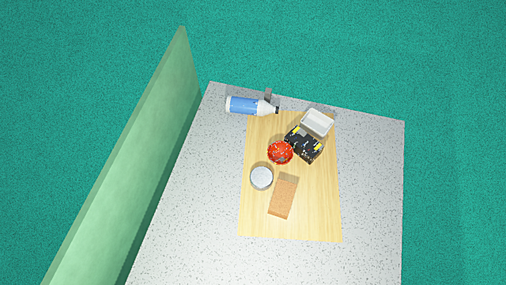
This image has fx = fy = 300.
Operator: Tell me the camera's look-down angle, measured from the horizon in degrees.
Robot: 62
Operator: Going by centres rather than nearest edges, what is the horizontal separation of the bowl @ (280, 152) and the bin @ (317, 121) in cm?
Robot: 20.1
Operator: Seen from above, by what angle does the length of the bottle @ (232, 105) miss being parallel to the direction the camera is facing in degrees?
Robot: 81
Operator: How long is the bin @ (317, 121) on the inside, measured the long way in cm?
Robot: 10.4
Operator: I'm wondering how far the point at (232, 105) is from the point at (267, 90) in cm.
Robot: 15.1
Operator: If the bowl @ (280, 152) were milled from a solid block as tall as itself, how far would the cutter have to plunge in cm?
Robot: 3.9
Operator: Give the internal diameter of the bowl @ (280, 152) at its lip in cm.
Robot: 9.1
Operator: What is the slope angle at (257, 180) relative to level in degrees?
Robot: 1
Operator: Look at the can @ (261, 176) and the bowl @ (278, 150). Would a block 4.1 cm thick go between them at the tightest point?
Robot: No.
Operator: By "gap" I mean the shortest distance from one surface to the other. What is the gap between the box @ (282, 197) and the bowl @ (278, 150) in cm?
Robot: 5.5
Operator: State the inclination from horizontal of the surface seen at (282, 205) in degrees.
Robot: 0
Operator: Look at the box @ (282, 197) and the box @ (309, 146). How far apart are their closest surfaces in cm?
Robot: 11.0
